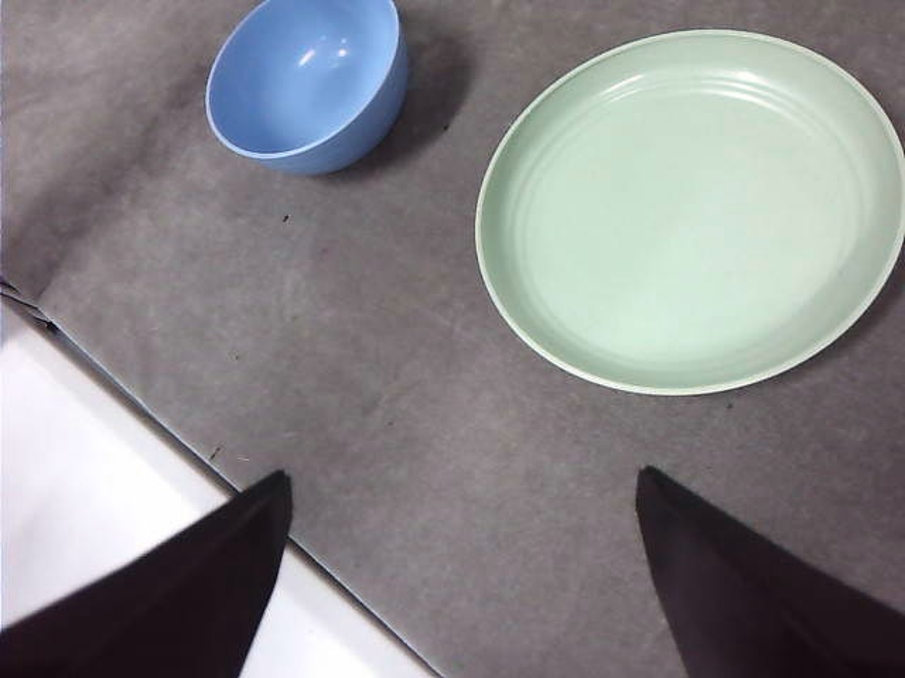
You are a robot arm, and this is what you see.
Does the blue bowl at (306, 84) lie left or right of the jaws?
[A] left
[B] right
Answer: A
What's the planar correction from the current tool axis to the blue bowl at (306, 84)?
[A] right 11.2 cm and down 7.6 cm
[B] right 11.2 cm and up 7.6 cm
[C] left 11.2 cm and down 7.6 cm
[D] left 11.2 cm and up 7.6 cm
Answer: D
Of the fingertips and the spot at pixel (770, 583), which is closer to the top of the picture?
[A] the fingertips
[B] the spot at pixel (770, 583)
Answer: A
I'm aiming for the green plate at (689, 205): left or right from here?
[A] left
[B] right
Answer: B
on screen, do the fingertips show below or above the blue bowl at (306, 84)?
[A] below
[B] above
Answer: A
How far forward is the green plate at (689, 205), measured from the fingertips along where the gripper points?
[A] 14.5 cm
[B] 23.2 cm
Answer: B
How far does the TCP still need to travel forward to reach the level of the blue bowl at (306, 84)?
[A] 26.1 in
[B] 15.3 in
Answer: B
